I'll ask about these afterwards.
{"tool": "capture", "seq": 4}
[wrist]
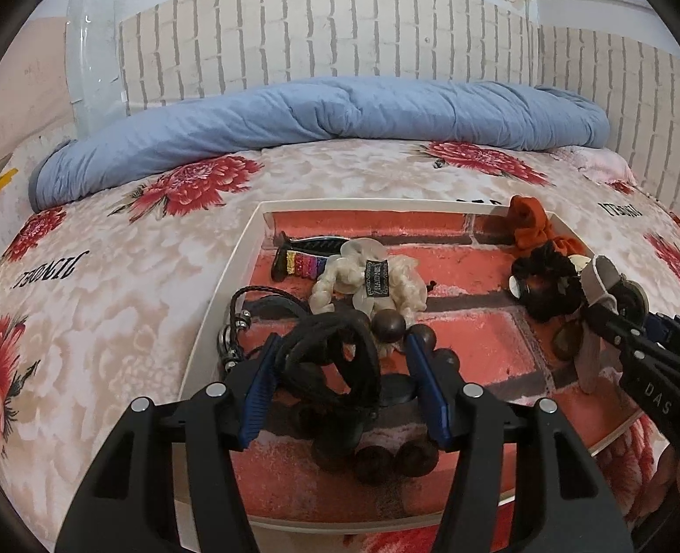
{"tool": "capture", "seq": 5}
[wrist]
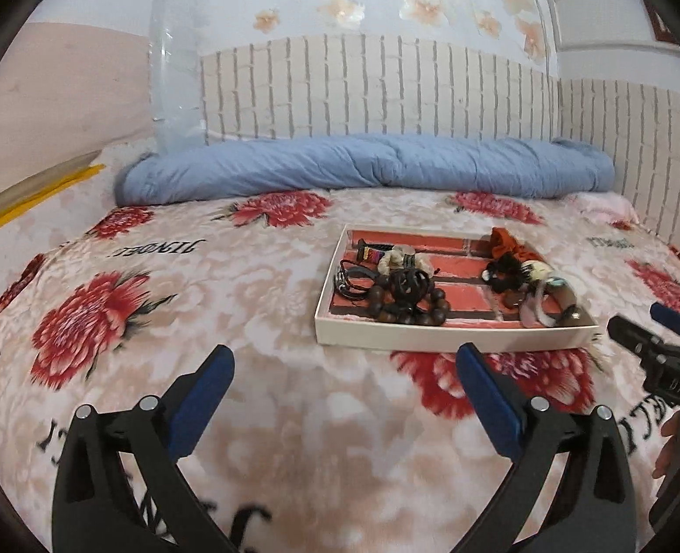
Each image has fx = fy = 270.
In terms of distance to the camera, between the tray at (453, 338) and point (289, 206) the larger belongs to point (289, 206).
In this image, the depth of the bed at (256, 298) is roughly 12.6 inches.
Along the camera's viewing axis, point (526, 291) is 11.4 inches out.
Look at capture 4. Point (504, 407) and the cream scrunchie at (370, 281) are 4.6 inches apart.
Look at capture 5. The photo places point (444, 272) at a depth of 14.6 inches.
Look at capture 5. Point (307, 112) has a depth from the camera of 39.5 inches.
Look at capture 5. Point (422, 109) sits 39.1 inches from the camera.
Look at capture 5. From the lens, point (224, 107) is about 37.8 inches away.
